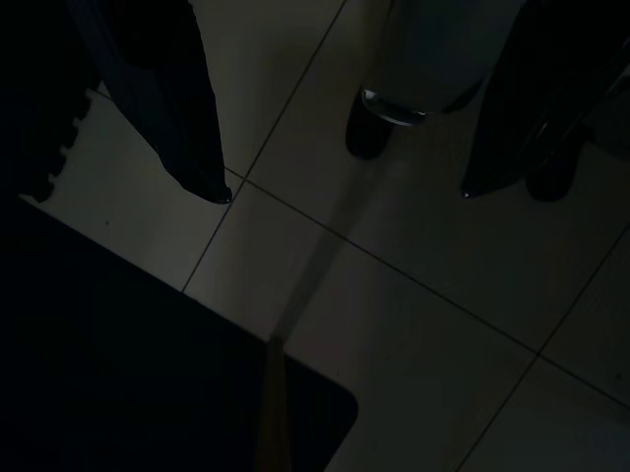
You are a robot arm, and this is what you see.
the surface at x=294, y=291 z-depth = 68.4 centimeters
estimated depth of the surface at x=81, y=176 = 67.7 centimeters
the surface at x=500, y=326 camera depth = 67.1 centimeters
